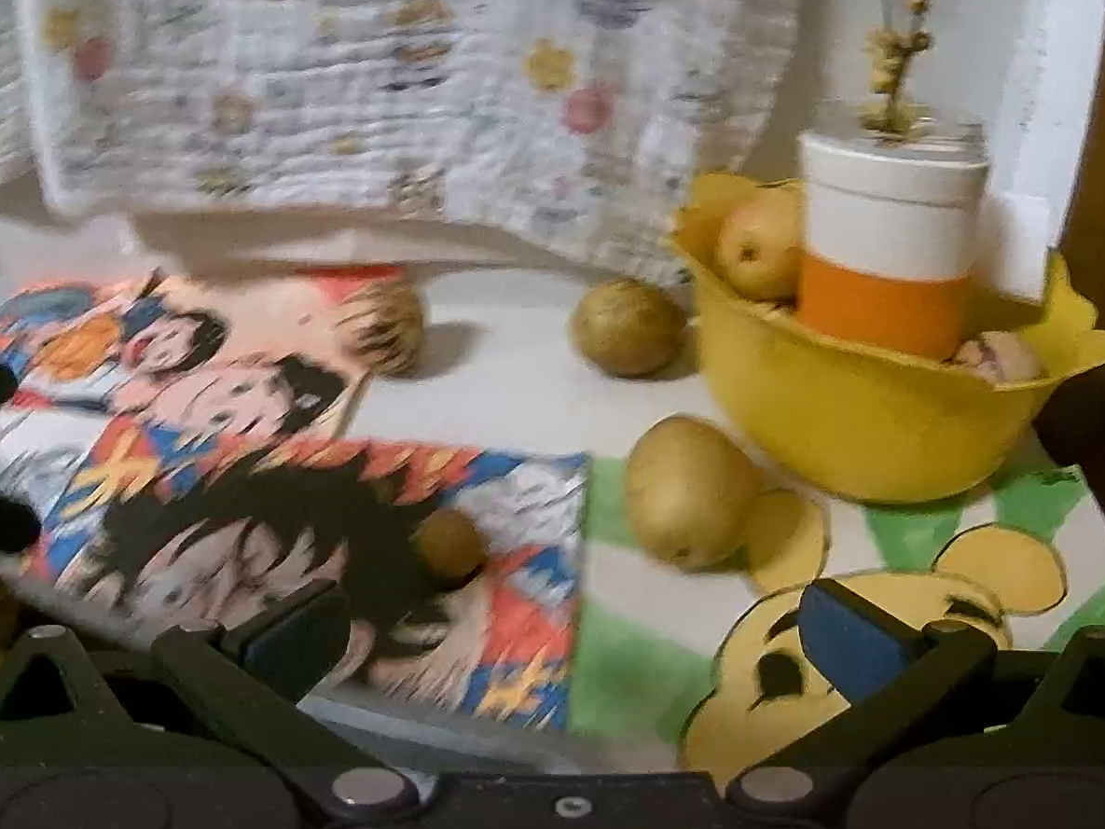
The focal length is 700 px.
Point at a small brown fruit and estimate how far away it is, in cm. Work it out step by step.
Pixel: (450, 545)
Edge pixels: (426, 517), (475, 574)
Apparent span = √((475 − 426)² + (574 − 517)²) = 75 px
True span ≈ 2.9 cm
Distance = focal length × true span ÷ apparent span = 700 × 2.9 ÷ 75 = 27.1 cm
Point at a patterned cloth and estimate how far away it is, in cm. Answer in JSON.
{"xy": [380, 8], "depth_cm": 32.1}
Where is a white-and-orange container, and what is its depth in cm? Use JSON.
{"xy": [887, 241], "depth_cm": 24.7}
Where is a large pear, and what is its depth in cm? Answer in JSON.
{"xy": [687, 489], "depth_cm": 24.9}
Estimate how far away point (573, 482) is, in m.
0.309
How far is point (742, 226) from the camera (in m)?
0.321
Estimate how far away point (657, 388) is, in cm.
37.6
